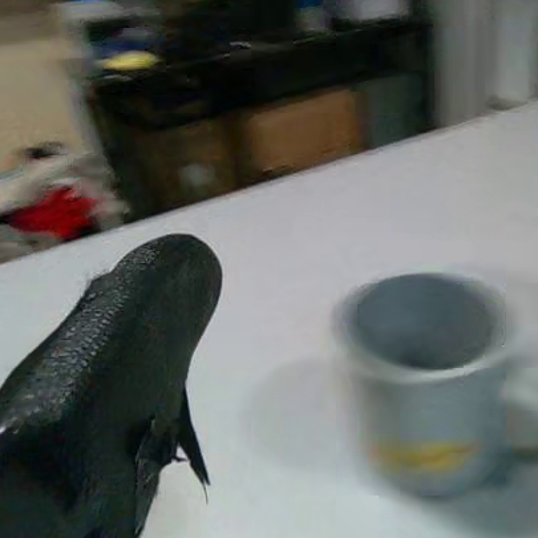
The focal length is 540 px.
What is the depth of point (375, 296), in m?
0.282
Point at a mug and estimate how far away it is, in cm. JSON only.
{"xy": [435, 424], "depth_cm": 22.8}
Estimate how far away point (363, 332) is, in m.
0.278
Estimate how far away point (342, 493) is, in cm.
26.1
